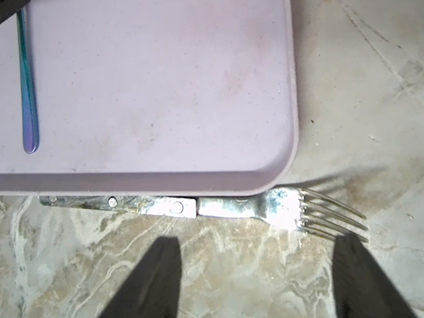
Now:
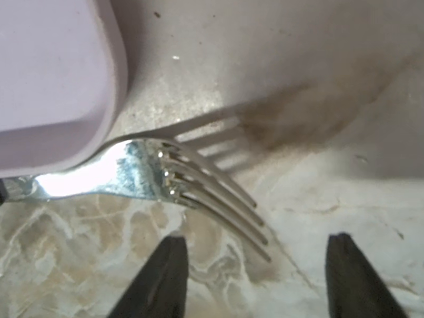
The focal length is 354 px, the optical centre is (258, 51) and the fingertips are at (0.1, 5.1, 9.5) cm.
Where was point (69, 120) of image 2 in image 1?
[250, 170]
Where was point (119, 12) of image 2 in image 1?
[299, 115]
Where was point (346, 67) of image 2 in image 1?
[404, 162]
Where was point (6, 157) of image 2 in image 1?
[208, 185]
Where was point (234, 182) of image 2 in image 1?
[339, 219]
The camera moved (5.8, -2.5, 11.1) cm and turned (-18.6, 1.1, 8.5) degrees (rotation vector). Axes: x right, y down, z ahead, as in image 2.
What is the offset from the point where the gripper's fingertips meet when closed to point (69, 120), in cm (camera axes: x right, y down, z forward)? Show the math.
Same point in image 1: (250, 170)
Lens distortion: small
Corrected for the turn = (250, 170) rotated by (18.6, -1.1, -8.5) degrees = (252, 52)
Shift in x = 252 - 69 = 183 px
Pixels from centre = 252 - 258 = -6 px
Depth = (focal length * move right - pixels from centre * move ahead) / shift = (354 * 5.8 - (-6) * 11.1) / 183 = (2053.2 - (-66.6)) / 183 = 2119.8 / 183 = 11.6 cm
Right of the camera ≈ -6.2 cm
Down from the camera ≈ 2.1 cm
Offset = (right, down, depth) - fingertips = (-6.2, 2.1, 11.6) - (0.1, 5.1, 9.5) = (-6.3, -3.0, 2.1) cm
If I closed now, would that point be between the fingertips? no
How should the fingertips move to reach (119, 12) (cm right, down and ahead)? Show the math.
Same point in image 1: (299, 115)
Lens distortion: small
Corrected for the turn = (299, 115) rotated by (18.6, -1.1, -8.5) degrees = (292, -7)
Shift in x = 292 - 119 = 173 px
Pixels from centre = 292 - 258 = 34 px
Depth = (focal length * move right - pixels from centre * move ahead) / shift = (354 * 5.8 - 34 * 11.1) / 173 = (2053.2 - 377.4) / 173 = 1675.8 / 173 = 9.7 cm
Right of the camera = (x - centre x) * depth / focal length = (119 - 258) * 9.7 / 354 = -3.8 cm
Down from the camera = (y - centre y) * depth / focal length = (12 - 51) * 9.7 / 354 = -1.1 cm
Offset = (right, down, depth) - fingertips = (-3.8, -1.1, 9.7) - (0.1, 5.1, 9.5) = (-3.9, -6.2, 0.2) cm
If I closed now, would that point be between the fingertips? no
